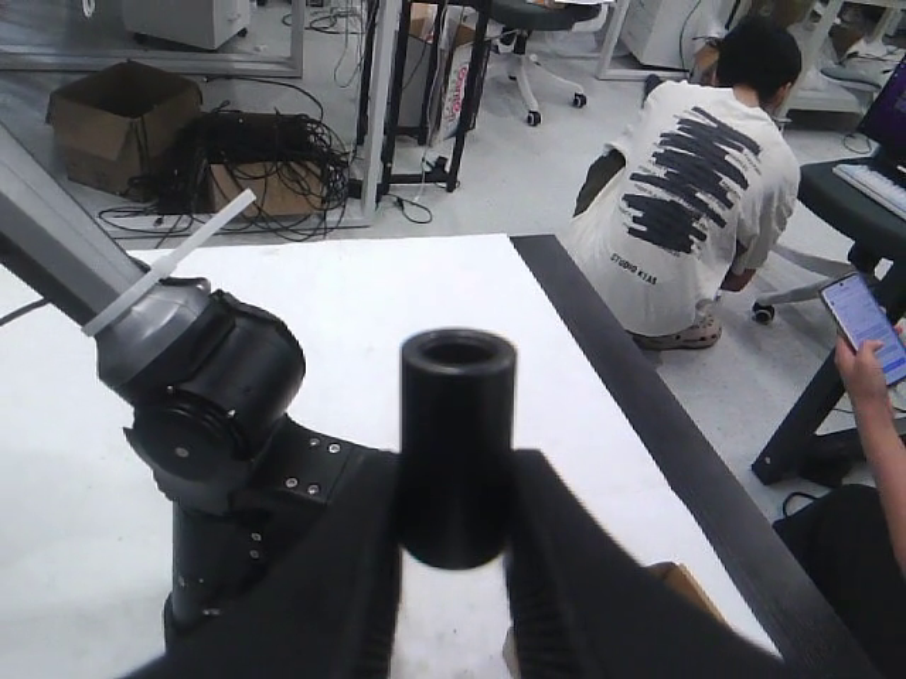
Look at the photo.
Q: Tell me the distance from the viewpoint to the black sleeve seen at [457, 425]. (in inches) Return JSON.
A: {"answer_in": 4.0}
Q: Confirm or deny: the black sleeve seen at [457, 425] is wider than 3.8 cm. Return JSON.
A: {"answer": false}
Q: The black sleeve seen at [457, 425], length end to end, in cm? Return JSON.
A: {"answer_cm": 3.7}
